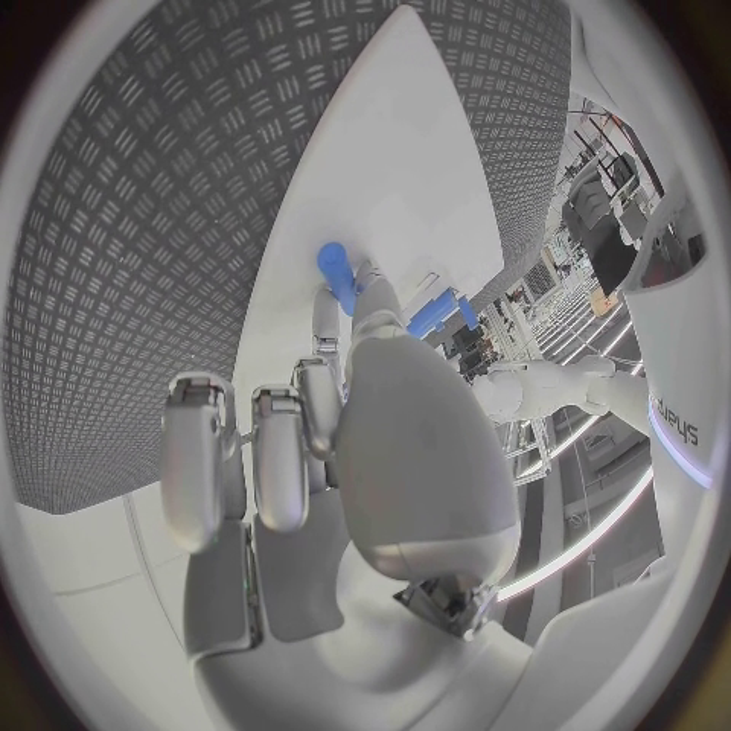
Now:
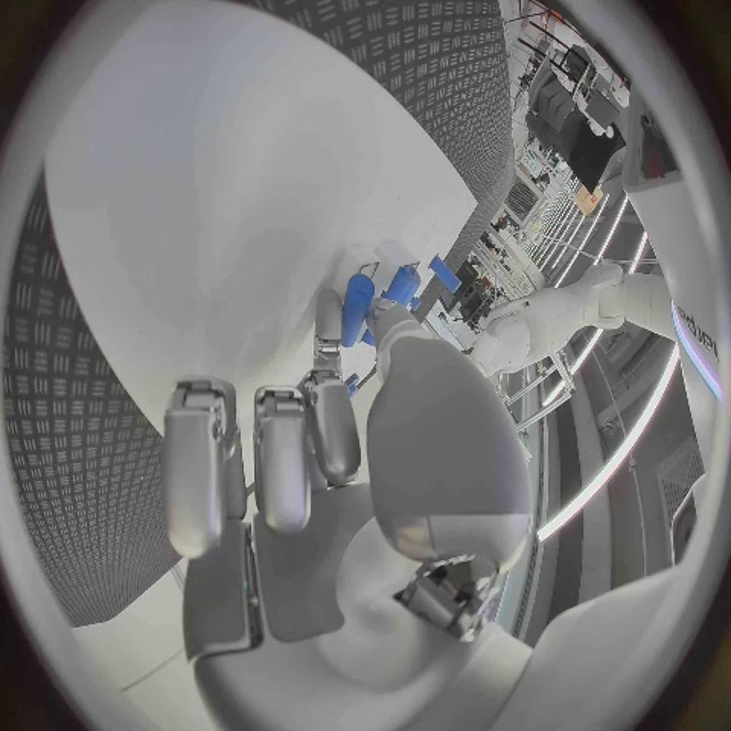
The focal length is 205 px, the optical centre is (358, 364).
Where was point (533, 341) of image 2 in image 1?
[524, 401]
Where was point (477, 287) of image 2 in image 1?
[480, 345]
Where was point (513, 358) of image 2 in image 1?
[504, 408]
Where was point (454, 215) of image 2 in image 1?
[486, 268]
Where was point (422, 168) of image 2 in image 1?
[482, 224]
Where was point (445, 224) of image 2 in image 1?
[478, 272]
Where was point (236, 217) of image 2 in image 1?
[399, 195]
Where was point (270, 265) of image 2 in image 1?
[391, 236]
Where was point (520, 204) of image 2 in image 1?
[536, 285]
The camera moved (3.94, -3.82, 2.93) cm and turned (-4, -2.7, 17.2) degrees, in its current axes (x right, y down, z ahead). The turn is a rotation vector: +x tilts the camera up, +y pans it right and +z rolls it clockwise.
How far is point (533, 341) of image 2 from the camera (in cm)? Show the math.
Match in image 1: (524, 401)
Lens distortion: too large to triangulate
Depth by eye ≈ 31.3 cm
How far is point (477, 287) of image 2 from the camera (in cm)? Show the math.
Match in image 1: (480, 345)
Lens distortion: too large to triangulate
Depth by eye ≈ 160.3 cm
